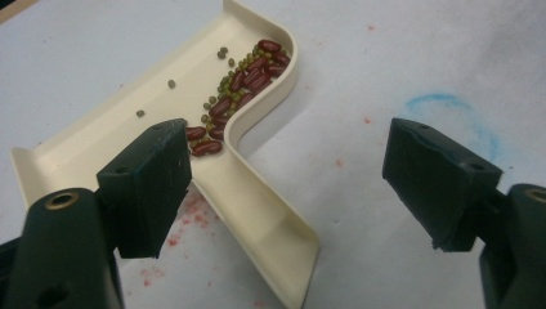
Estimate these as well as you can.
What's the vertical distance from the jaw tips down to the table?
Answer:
~40 mm.
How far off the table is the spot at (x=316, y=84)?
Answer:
~0 mm.
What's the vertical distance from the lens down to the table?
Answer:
~132 mm.
